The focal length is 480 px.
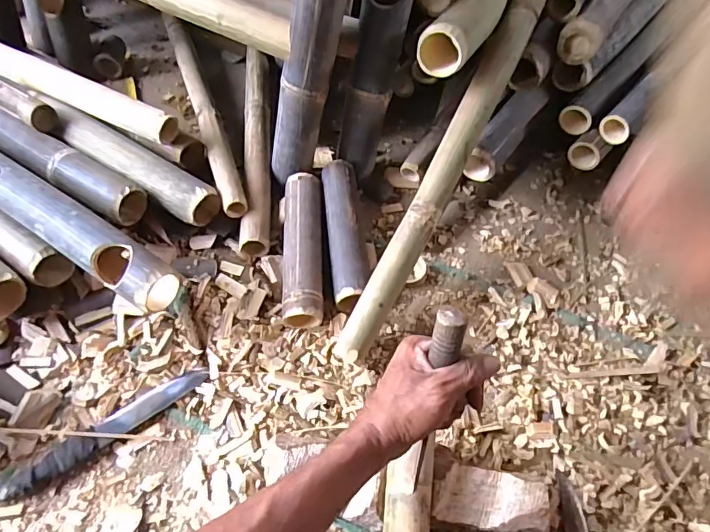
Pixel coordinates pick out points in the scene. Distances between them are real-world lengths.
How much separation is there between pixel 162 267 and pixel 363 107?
39.3 centimetres

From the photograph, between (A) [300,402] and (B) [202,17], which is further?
(B) [202,17]

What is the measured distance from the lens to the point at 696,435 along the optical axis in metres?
0.655

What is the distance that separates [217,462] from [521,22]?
75.4 centimetres

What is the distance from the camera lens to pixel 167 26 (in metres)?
1.060

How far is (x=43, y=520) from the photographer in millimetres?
560

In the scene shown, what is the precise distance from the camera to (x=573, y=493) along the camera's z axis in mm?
614

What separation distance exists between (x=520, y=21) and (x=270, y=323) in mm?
584

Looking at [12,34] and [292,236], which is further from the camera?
[12,34]

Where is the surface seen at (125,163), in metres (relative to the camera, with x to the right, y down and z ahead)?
(-0.369, -0.164, 0.777)

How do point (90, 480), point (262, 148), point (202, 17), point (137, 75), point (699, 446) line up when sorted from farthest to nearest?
point (137, 75) → point (262, 148) → point (202, 17) → point (699, 446) → point (90, 480)

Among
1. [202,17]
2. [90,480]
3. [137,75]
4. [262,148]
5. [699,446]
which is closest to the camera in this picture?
[90,480]

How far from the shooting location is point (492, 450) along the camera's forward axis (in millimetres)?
639

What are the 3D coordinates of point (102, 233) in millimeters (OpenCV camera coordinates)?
(-333, -43, 637)

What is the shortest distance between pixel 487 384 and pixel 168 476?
1.445 feet

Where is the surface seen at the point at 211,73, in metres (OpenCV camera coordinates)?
(-0.298, -0.401, 1.010)

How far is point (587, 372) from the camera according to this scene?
0.697 m

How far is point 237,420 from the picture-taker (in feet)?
2.082

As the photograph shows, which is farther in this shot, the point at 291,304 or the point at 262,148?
the point at 262,148

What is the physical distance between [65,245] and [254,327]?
0.887 ft

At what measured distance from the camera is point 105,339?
2.241 ft

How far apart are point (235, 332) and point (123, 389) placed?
16.6 cm

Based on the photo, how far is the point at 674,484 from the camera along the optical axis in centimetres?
62.3
